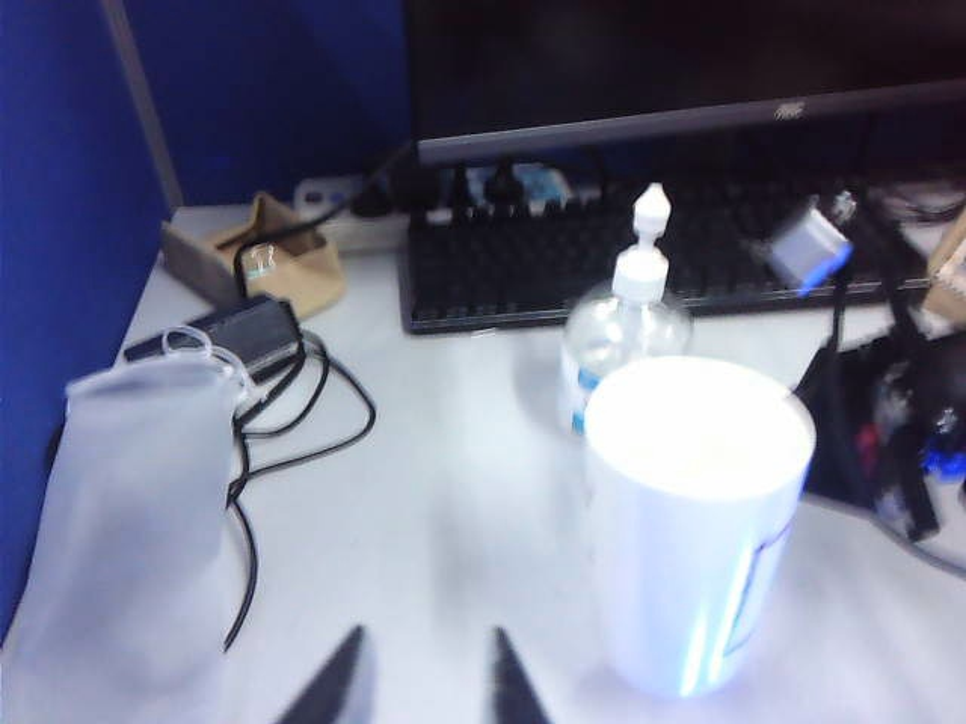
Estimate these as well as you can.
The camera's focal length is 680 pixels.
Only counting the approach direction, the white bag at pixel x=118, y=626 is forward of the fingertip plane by 17.2 centimetres.
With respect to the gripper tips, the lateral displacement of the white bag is 18.2 centimetres left.
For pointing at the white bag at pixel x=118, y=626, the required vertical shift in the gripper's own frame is down.
